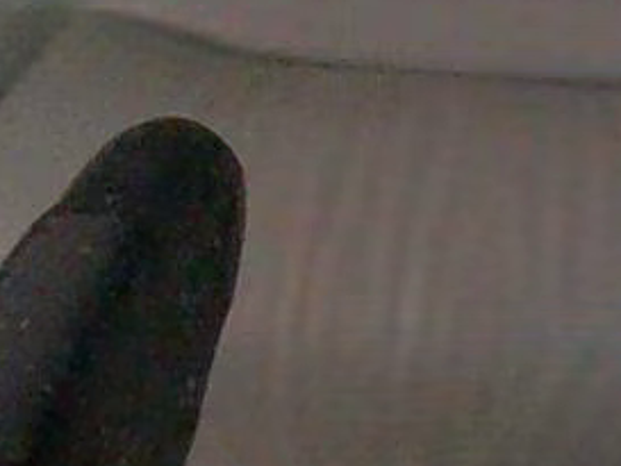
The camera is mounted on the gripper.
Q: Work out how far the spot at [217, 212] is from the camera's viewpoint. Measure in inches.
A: It's roughly 4 inches from the lens.
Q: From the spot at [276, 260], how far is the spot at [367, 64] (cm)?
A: 16 centimetres or so.
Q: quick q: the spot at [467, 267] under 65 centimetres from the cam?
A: yes
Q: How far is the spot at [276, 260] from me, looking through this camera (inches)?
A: About 20 inches.
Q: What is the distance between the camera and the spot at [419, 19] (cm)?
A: It's about 60 centimetres away.
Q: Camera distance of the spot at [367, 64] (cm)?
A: Close to 58 centimetres.
